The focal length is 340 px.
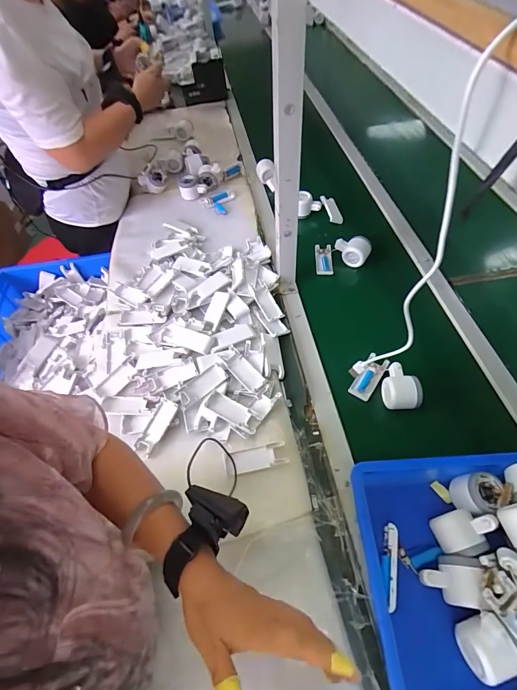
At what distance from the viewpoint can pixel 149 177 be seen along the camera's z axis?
0.98m

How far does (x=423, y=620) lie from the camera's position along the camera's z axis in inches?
17.55

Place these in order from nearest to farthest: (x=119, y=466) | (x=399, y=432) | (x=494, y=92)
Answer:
(x=494, y=92) → (x=119, y=466) → (x=399, y=432)

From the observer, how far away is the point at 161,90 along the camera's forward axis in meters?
0.83

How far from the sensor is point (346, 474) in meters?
0.56

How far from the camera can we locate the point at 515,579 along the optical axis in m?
0.42

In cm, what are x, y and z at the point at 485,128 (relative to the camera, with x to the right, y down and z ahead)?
(13.2, -12.6, 19.7)

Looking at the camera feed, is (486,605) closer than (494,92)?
No

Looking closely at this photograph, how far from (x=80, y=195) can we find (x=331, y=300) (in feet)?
2.36

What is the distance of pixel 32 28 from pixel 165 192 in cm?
42.0

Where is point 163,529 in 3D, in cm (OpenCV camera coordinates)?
(-10.8, 20.9, 38.6)

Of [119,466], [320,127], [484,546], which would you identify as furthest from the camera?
[320,127]

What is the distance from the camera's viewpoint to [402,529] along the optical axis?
524mm

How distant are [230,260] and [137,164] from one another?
0.43 meters

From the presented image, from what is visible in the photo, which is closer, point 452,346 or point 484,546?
point 484,546

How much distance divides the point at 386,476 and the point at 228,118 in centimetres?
127.5

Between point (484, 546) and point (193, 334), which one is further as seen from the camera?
point (193, 334)

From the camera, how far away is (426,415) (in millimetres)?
741

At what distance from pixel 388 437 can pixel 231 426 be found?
387 mm

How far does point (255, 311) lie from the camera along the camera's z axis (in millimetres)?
744

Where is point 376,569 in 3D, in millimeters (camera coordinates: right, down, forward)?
(165, 313, 477)

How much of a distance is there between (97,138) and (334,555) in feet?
3.03

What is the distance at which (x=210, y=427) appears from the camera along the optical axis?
60.7 centimetres
